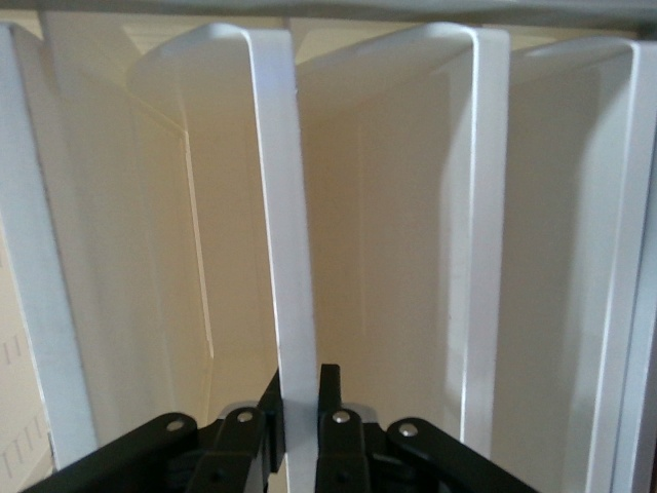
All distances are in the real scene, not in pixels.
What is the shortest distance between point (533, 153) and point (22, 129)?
7.83 inches

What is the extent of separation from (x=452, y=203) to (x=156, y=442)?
4.64 inches

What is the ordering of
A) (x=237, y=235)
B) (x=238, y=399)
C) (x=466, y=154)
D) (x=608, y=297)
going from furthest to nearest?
1. (x=237, y=235)
2. (x=238, y=399)
3. (x=608, y=297)
4. (x=466, y=154)

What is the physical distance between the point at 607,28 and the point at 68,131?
182 millimetres

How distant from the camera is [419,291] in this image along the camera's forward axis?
6.99 inches

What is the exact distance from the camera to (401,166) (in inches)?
7.30

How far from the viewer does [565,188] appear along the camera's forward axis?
0.584 ft

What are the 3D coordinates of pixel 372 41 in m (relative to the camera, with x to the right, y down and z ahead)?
(0.014, -0.071, 0.134)

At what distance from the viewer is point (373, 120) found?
0.214 meters

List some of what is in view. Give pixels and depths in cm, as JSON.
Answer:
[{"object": "drawer", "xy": [288, 258], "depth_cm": 11.6}]

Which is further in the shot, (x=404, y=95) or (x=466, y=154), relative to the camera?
(x=404, y=95)

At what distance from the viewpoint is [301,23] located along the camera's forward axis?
0.121 meters

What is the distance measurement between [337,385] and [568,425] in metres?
0.123

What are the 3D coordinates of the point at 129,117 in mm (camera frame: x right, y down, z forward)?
(-97, -64, 189)

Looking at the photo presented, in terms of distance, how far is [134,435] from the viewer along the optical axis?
0.348 ft

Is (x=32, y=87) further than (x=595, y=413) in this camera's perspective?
No

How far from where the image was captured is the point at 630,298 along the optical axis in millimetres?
158

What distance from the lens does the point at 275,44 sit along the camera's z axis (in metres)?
0.105
